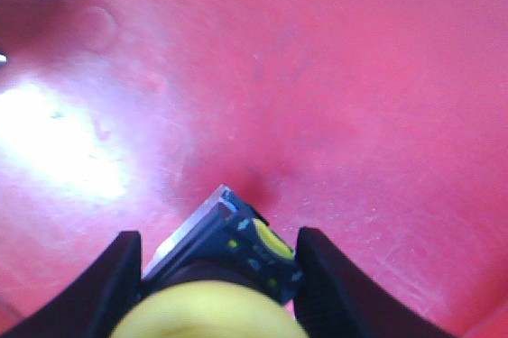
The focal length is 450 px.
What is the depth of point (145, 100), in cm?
16.1
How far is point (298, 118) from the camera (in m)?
0.157
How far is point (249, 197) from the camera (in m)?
0.163
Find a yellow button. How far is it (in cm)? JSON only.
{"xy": [268, 236], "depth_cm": 11.7}
